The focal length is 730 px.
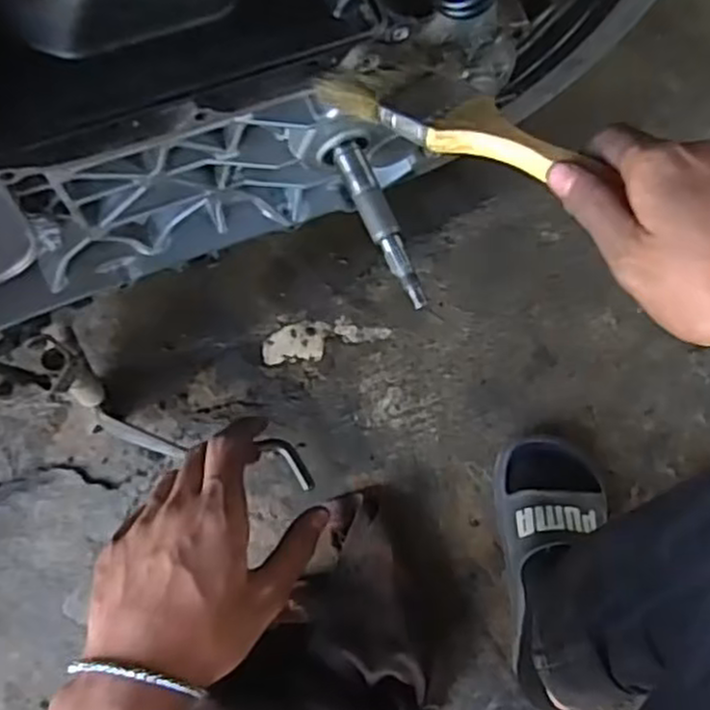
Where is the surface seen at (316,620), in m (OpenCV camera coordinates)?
(-0.027, 0.236, 0.642)

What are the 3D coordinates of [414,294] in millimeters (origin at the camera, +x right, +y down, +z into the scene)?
(43, -37, 461)

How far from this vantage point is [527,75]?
64.3cm

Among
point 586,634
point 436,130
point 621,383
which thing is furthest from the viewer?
point 621,383

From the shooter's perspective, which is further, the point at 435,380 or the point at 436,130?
the point at 435,380

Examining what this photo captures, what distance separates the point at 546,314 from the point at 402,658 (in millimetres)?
368

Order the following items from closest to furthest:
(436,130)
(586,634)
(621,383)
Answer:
(436,130) < (586,634) < (621,383)

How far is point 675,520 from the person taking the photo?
1.495 feet

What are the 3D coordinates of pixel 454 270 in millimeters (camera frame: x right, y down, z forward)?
(111, -86, 754)

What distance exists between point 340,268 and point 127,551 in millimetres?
431

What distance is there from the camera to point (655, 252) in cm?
27.8

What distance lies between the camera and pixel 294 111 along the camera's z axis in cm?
44.5

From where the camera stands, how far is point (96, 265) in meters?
0.53

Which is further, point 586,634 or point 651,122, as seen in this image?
point 651,122

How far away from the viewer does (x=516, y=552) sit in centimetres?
65.7

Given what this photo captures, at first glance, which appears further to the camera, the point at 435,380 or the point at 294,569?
the point at 435,380

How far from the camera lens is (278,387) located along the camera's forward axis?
29.11 inches

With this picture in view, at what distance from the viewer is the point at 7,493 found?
73.5 centimetres

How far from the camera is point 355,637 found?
647mm

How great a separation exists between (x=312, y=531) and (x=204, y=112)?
0.23 meters

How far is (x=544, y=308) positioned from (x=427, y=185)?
174mm

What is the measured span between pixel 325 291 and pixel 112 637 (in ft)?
1.50
